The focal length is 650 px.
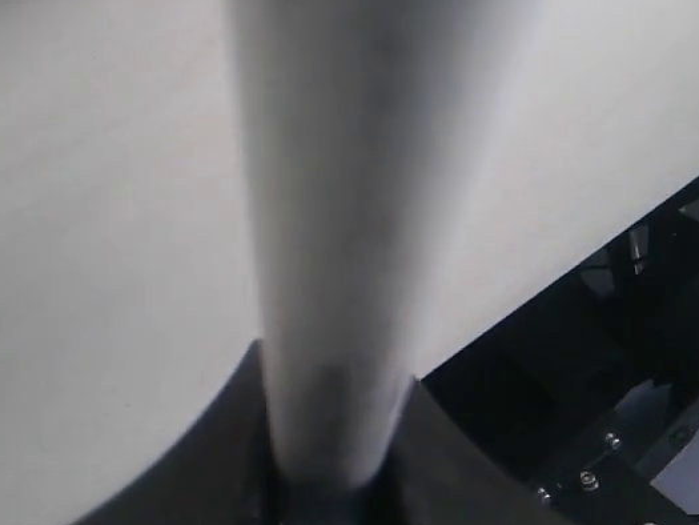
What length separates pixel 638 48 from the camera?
0.332m

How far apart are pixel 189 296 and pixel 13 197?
0.078 meters

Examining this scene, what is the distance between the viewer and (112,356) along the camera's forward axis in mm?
267

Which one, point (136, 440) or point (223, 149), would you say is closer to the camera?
point (223, 149)

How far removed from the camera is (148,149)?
242 mm

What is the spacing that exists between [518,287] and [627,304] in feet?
0.704

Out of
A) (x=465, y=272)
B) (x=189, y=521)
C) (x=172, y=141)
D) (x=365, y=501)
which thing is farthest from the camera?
(x=465, y=272)

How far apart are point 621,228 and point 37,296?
299mm

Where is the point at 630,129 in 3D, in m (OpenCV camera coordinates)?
(0.148, -0.070, 0.350)

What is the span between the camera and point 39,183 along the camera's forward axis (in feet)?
0.754

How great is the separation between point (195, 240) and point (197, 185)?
0.075 ft

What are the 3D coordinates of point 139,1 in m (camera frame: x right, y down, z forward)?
(-0.073, -0.091, 0.222)

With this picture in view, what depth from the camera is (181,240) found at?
0.262 m

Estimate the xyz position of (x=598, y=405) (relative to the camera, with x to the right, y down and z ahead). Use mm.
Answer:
(141, 81, 389)

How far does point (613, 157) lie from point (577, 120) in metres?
0.035

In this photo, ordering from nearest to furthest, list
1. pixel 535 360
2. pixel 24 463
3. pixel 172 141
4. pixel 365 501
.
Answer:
pixel 365 501 → pixel 172 141 → pixel 24 463 → pixel 535 360

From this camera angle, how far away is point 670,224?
49.4cm

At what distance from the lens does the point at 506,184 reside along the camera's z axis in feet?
1.071

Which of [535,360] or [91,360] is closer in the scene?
[91,360]

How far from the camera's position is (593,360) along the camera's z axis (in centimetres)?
52.8

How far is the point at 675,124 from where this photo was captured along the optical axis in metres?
0.363

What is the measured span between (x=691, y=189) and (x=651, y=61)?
0.165 metres

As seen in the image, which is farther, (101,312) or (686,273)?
(686,273)
